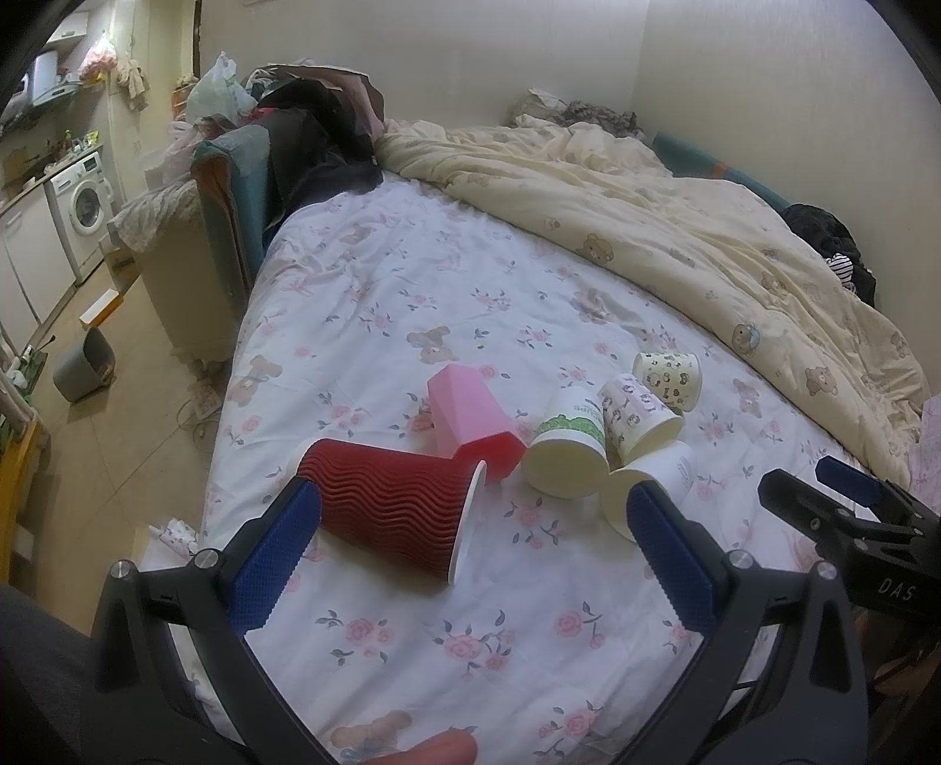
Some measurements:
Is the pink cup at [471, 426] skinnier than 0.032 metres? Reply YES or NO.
NO

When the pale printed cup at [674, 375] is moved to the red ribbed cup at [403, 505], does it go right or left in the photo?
left

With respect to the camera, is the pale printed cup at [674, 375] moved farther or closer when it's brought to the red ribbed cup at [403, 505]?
closer

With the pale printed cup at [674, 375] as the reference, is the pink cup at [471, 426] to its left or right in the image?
left

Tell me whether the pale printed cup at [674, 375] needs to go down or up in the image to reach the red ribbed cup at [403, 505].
down

